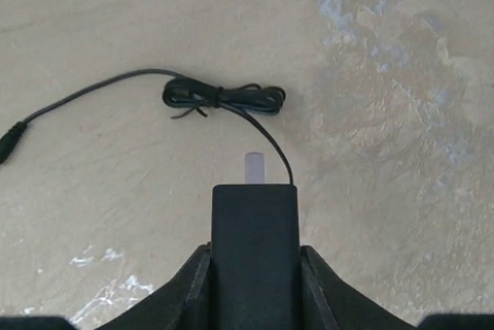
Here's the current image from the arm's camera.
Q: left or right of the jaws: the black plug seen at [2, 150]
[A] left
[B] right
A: A
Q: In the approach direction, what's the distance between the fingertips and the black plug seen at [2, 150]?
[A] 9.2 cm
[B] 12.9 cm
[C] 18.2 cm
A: A
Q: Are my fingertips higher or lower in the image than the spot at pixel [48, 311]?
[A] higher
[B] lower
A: A
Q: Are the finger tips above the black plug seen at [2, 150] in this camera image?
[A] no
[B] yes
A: A
